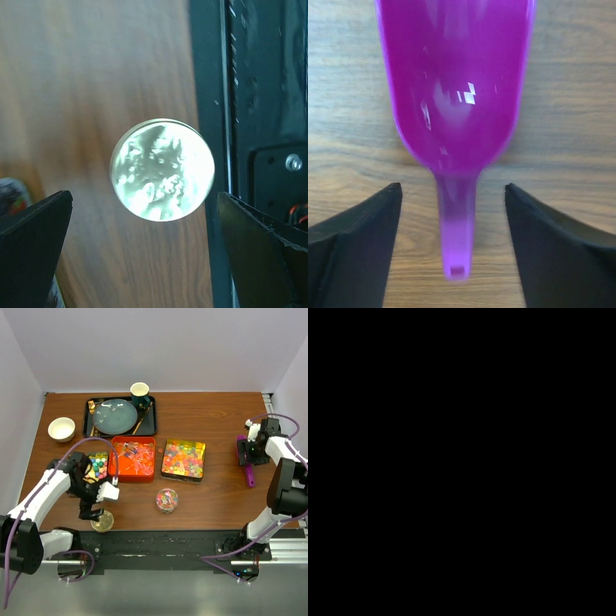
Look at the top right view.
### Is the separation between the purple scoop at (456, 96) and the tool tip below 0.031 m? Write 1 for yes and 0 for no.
0

